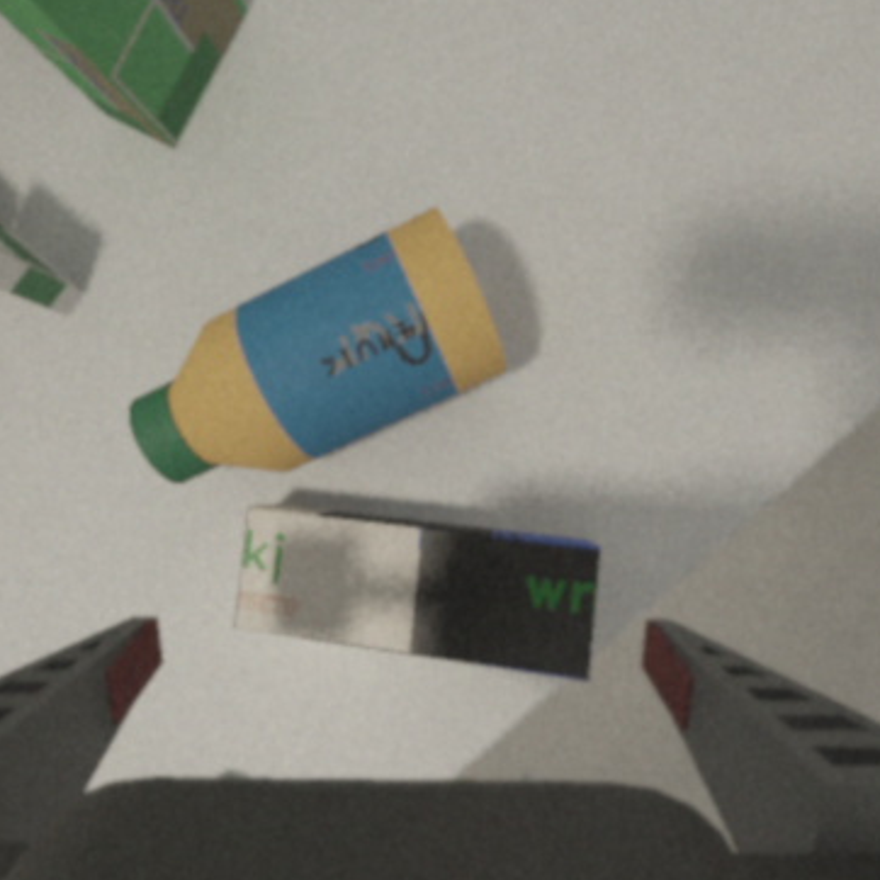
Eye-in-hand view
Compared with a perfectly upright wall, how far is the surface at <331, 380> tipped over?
60 deg
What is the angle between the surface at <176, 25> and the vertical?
0 deg
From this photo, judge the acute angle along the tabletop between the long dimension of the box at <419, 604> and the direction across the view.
6 deg
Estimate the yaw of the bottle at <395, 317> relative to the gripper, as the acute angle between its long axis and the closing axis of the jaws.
24 deg
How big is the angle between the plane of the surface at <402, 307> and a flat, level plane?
9 deg
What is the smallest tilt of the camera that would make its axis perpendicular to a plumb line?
83 deg
